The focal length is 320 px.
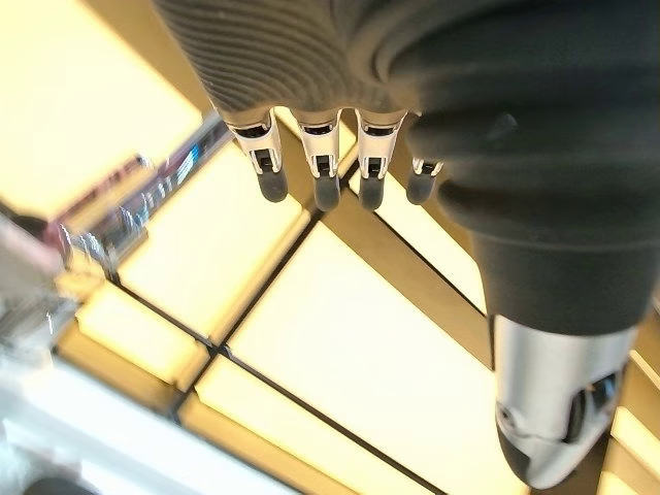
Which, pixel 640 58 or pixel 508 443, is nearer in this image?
pixel 640 58

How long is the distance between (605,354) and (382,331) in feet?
3.249

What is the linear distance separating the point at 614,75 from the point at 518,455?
0.082m

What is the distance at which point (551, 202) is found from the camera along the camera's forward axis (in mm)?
52

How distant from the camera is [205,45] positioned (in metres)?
0.069

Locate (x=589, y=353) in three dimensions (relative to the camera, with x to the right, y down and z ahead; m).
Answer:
(0.047, 0.016, 0.061)

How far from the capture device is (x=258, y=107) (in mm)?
90

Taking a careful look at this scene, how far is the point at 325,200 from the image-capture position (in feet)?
0.627

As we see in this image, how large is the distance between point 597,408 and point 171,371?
1.001 meters

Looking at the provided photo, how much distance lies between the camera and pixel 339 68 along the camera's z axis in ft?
0.223

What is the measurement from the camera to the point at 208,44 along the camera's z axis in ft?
0.226

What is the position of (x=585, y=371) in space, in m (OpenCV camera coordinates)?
(0.048, 0.021, 0.063)

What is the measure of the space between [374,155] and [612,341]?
0.125m

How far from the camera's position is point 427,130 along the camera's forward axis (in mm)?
60

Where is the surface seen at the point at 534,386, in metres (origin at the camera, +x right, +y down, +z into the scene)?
(0.042, 0.025, 0.069)

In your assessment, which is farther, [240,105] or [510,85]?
[240,105]

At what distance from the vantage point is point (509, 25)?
0.043 metres

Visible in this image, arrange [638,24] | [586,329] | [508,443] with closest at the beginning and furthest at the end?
[638,24] → [586,329] → [508,443]

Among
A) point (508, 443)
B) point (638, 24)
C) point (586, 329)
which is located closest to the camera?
point (638, 24)

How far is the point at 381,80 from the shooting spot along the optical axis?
6.7 cm

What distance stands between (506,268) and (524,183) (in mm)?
17
